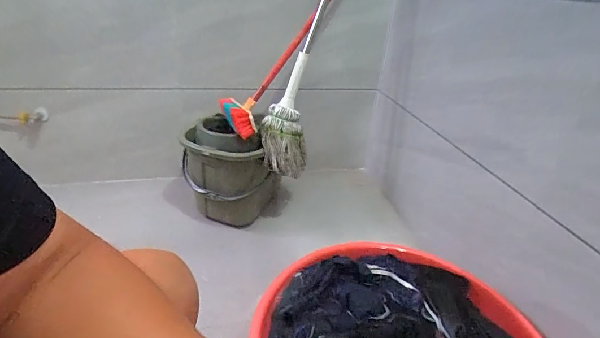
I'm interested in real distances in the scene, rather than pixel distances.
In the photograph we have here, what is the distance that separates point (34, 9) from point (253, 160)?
0.820 m

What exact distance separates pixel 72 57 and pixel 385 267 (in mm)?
1169

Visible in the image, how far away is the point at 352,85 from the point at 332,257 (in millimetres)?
775

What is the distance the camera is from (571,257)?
680 millimetres

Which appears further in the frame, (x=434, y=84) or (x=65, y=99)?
(x=65, y=99)

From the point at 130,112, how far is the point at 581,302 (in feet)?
4.821

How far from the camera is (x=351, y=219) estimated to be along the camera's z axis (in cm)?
139.7

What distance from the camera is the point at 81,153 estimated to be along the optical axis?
140.6 cm

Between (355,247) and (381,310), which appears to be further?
(355,247)

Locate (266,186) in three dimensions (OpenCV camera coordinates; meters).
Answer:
(-0.118, 0.060, 1.237)

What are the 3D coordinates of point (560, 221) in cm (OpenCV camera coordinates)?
(52.6, 10.7, 71.3)

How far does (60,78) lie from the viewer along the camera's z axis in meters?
1.179

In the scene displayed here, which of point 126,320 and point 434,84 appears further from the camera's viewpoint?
point 434,84

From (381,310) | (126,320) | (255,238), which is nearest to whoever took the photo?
(126,320)

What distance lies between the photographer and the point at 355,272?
80.1 cm

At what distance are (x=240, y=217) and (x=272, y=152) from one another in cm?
27.4

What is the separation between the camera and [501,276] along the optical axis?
86.0 centimetres

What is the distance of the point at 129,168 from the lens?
4.655ft

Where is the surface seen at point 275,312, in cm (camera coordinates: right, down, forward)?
(-5.1, 30.3, 74.5)

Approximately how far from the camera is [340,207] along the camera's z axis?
4.705 ft

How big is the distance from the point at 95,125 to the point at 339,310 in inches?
47.52

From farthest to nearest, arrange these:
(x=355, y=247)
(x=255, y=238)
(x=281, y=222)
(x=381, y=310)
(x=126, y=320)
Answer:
(x=281, y=222), (x=255, y=238), (x=355, y=247), (x=381, y=310), (x=126, y=320)

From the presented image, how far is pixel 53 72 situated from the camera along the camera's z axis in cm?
116.4
